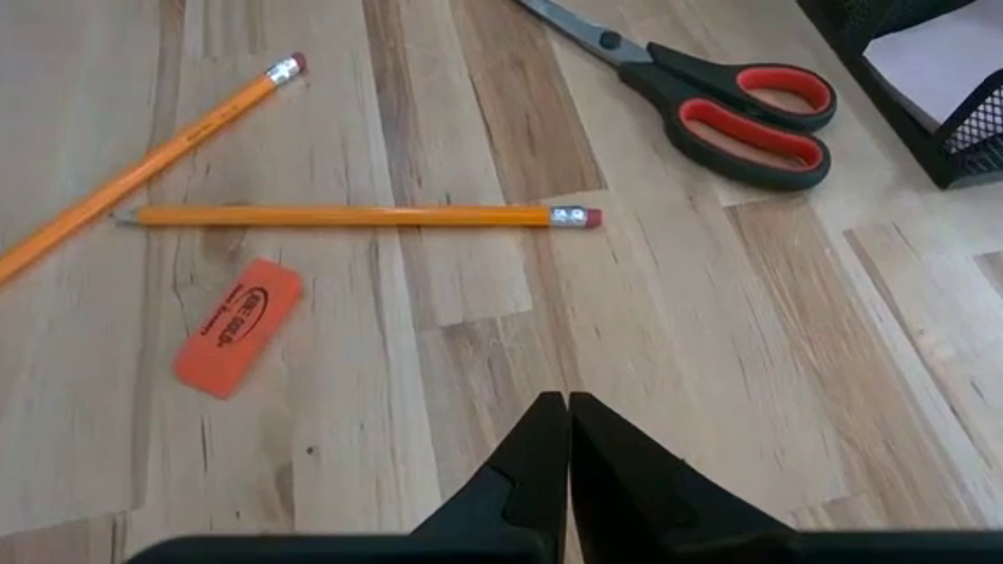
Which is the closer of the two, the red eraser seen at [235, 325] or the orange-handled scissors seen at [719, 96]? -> Looks like the red eraser.
